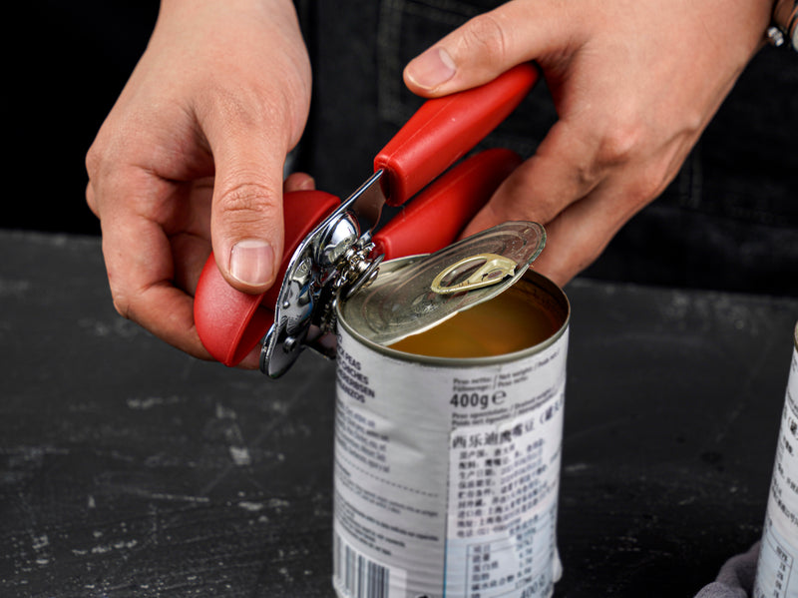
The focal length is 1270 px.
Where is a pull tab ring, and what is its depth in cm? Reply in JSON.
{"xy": [475, 278], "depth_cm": 38.8}
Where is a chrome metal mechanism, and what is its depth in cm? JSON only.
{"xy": [324, 278], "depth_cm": 41.5}
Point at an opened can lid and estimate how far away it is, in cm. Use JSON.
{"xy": [443, 282], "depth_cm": 40.1}
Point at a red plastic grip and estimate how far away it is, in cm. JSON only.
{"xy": [245, 310], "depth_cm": 41.3}
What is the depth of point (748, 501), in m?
0.489
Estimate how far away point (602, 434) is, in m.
0.529
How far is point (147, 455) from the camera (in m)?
0.514
